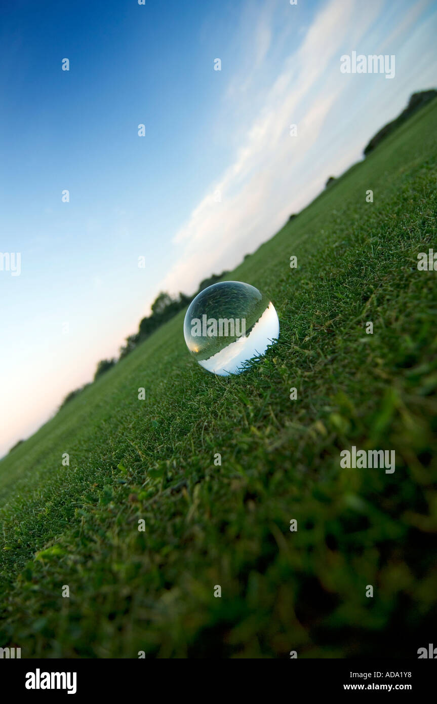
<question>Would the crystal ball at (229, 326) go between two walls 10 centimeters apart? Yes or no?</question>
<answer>Yes.</answer>
